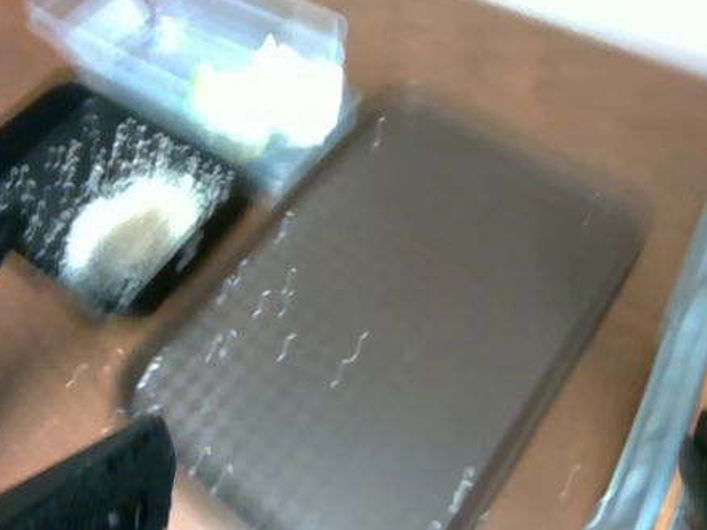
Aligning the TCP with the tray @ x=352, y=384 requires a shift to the left.
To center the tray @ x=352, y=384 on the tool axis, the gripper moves 2.2 in left and 7.3 in down.
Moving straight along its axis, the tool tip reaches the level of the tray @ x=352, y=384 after 10.5 in.
